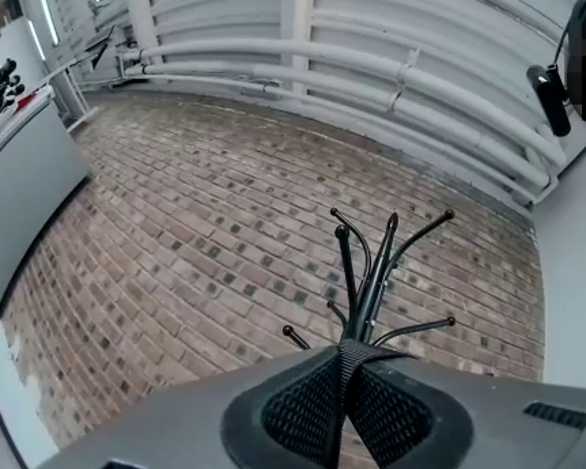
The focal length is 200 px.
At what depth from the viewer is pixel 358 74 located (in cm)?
112.7

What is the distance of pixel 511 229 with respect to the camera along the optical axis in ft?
2.518

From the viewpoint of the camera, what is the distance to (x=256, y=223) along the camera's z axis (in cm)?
83.0

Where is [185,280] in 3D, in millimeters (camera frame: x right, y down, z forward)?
(-390, 160, 715)

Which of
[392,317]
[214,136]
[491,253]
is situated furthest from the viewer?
[214,136]

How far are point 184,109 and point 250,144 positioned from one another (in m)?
0.855

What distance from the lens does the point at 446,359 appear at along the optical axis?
49.7 cm

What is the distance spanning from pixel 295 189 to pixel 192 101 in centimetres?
139.2

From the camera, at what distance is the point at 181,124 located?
1.314 meters

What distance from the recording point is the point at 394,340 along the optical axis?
0.560m

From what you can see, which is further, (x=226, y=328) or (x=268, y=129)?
(x=268, y=129)

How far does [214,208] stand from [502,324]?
132.1 cm

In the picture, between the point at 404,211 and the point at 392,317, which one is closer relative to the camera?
the point at 392,317

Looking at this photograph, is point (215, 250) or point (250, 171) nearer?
point (215, 250)

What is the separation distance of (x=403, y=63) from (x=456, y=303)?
1157 mm

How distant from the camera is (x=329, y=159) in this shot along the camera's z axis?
1037mm

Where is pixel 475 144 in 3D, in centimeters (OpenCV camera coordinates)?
(90.3, -49.2, 75.4)

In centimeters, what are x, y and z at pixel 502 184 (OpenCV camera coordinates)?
(137.0, -37.6, 92.2)

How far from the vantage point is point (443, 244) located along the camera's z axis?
74.2cm

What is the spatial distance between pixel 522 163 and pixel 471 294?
2.574 feet

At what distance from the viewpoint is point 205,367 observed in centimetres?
55.8

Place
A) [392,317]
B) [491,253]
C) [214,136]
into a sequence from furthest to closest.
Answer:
[214,136]
[491,253]
[392,317]

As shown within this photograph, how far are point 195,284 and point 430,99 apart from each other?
1.548 metres
